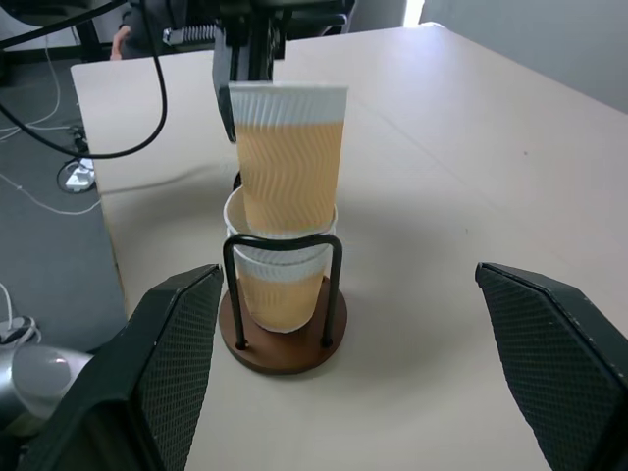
the holder seen at x=282, y=334 distance to camera:
27 cm
the top cup seen at x=289, y=162 depth:
19 cm
the spot at pixel x=167, y=419 depth from viewpoint:
7 cm
